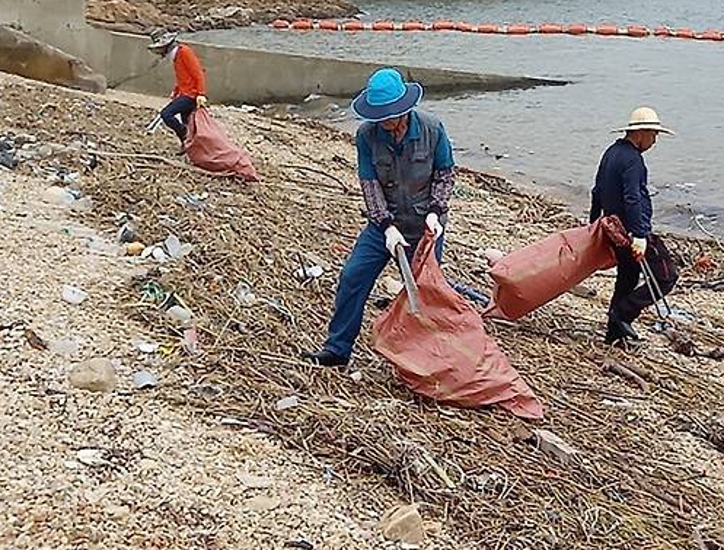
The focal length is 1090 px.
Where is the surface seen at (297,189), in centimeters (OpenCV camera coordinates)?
(-63, -84, 1078)

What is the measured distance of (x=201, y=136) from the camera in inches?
397

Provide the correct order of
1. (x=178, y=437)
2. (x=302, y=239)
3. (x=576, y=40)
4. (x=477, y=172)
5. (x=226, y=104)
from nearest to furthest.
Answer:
(x=178, y=437) < (x=302, y=239) < (x=477, y=172) < (x=226, y=104) < (x=576, y=40)

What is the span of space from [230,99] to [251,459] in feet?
51.8

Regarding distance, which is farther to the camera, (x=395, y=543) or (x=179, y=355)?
(x=179, y=355)

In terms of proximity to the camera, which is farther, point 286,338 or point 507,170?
point 507,170

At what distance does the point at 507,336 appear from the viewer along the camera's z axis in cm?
672

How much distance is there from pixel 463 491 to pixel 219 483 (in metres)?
0.99

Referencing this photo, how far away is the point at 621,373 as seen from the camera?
642 centimetres

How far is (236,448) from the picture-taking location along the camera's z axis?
4.66m

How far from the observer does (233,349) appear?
5.57 metres

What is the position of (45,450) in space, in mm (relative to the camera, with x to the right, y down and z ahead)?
(-1258, 698, 4407)

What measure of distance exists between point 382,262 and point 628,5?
50108 mm

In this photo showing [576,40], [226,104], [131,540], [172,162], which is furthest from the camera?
[576,40]

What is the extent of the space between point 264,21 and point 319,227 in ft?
107

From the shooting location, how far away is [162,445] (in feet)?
15.1

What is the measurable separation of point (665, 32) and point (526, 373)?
3405cm

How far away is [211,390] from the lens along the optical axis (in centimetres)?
514

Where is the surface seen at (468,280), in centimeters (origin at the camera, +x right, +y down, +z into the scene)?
(80, 4, 817)

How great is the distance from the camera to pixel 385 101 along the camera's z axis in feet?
16.4

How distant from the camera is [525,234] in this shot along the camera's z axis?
11071 millimetres

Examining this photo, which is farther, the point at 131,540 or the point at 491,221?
the point at 491,221

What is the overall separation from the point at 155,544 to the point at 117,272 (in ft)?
9.67
